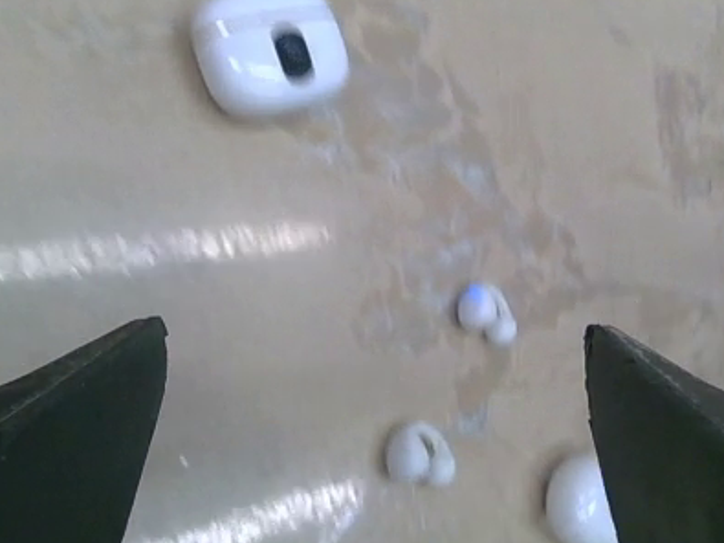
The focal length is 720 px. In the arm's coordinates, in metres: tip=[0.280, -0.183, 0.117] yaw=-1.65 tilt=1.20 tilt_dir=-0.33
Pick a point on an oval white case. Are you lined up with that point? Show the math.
Oval white case: pixel (583, 514)
Spot straight below the gripper: (210, 371)
Offset right in the picture ≈ 0.147 m
Offset up in the picture ≈ -0.050 m
Picture right, in the arm's axes = (cos(yaw), sin(yaw)) = (cos(-1.65), sin(-1.65)) = (-0.079, -0.997)
Picture up, in the arm's axes = (-sin(yaw), cos(yaw)) = (0.997, -0.079)
Move = offset right · picture right + offset up · picture up = 0.147 · (-0.079, -0.997) + (-0.050) · (0.997, -0.079) = (-0.061, -0.143) m
Goal = tip + move = (0.280, -0.183) + (-0.061, -0.143) = (0.219, -0.326) m
Distance to move = √((-0.061)² + (-0.143)²) = 0.155 m
Lined up (within 0.02 m)? 0.155 ≥ 0.02, so no
